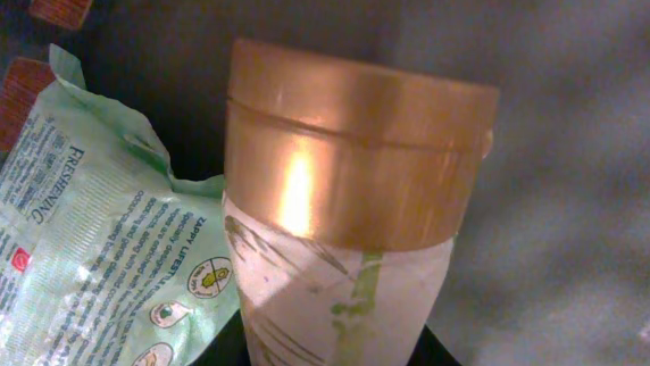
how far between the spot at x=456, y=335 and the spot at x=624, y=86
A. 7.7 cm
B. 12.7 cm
A
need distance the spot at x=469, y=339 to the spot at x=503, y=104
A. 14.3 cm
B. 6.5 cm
B
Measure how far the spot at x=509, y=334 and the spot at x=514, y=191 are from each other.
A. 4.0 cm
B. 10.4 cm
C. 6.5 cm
A
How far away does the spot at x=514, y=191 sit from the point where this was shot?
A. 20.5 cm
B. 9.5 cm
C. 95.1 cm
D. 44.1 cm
B
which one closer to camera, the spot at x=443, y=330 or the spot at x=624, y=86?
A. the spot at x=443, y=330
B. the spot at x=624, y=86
B
